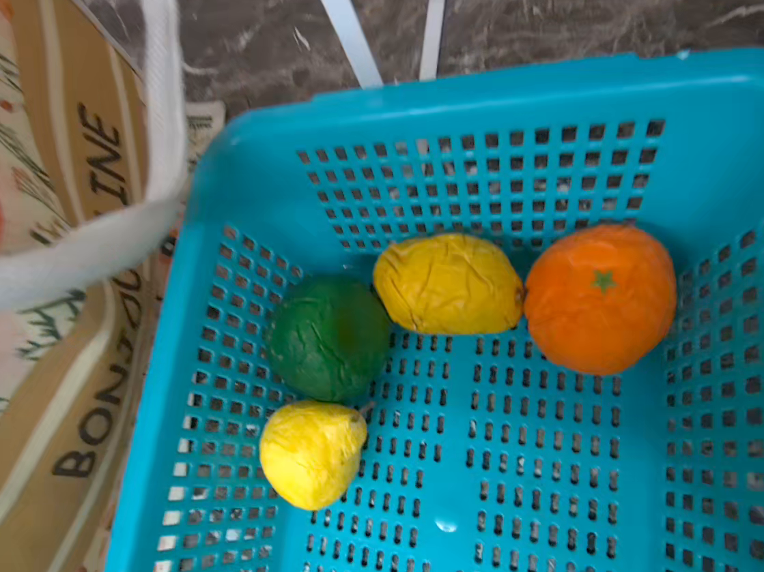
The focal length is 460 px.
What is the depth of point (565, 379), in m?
0.249
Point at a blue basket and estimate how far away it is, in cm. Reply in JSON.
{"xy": [695, 478], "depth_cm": 19.1}
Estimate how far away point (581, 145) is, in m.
0.195
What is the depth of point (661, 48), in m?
0.277
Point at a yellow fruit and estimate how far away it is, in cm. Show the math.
Location: (449, 285)
Edges: (374, 283), (522, 283)
Apparent span = 522 - 374 = 148 px
Real span ≈ 7.6 cm
Depth = focal length × real span / apparent span = 460 × 7.6 / 148 = 23.6 cm
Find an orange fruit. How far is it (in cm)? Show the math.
Location: (599, 288)
Edges: (600, 226), (600, 374)
Apparent span = 374 - 226 = 148 px
Real span ≈ 6.4 cm
Depth = focal length × real span / apparent span = 460 × 6.4 / 148 = 19.9 cm
